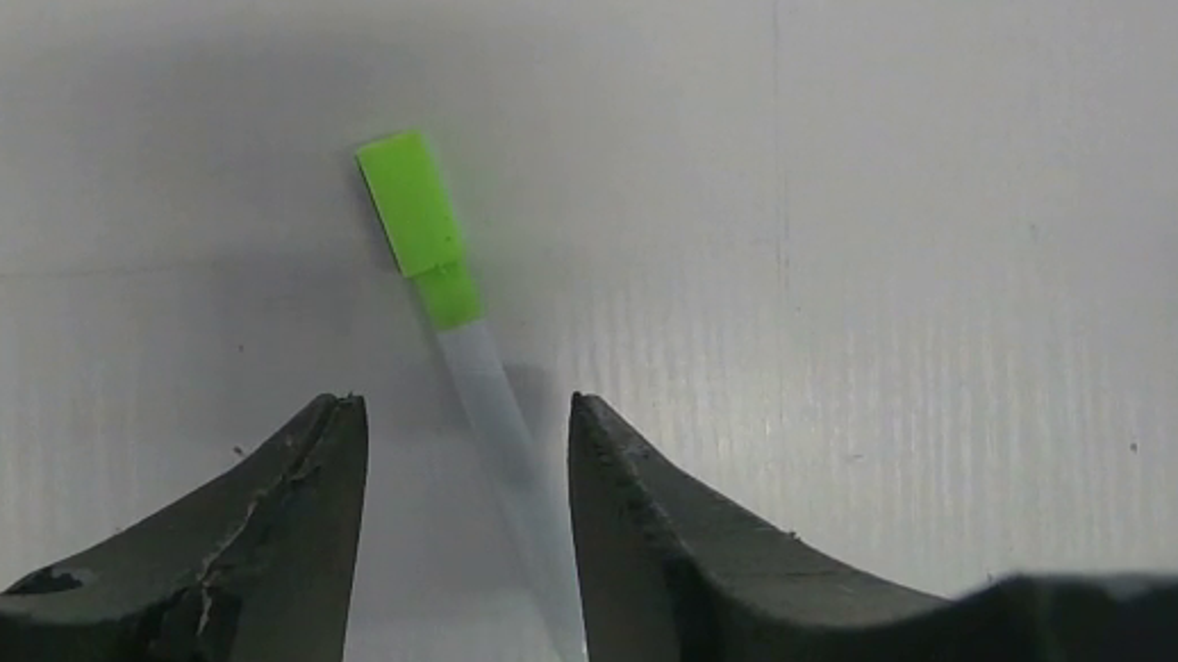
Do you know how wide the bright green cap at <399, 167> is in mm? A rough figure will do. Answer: 12
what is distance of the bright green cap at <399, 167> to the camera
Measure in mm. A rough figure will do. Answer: 156
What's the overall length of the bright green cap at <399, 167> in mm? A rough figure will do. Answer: 36
